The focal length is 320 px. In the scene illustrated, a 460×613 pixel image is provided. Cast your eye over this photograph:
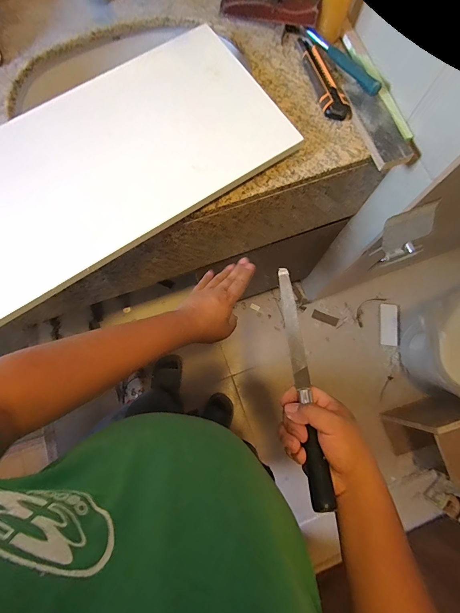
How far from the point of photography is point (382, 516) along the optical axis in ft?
1.044

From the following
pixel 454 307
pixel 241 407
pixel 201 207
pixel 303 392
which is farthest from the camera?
pixel 241 407

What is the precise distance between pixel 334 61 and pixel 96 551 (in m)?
0.802

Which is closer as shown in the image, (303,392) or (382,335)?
(303,392)

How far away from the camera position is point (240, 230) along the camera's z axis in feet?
2.212

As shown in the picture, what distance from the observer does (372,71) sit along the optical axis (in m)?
0.599

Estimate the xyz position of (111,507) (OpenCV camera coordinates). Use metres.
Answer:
(-0.085, 0.144, 0.227)

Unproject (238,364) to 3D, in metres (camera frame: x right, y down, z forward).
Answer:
(0.038, 0.254, 1.393)

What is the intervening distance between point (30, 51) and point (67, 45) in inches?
2.89

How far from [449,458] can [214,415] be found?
785 millimetres

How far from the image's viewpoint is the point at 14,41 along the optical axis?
0.646 m

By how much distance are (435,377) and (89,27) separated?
1.318 metres

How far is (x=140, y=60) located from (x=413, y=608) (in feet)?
2.761

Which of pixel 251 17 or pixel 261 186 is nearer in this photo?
pixel 261 186

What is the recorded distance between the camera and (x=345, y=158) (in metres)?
0.571

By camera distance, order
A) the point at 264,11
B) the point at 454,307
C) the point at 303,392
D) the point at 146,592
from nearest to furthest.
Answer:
the point at 146,592 → the point at 303,392 → the point at 264,11 → the point at 454,307

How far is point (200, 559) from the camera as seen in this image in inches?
7.96

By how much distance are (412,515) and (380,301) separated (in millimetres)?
852

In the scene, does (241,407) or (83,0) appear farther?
(241,407)

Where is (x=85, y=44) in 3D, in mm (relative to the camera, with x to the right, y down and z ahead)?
(-297, -540, 653)

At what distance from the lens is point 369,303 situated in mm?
1420

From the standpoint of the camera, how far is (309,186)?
596mm

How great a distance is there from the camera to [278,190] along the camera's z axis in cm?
57.0
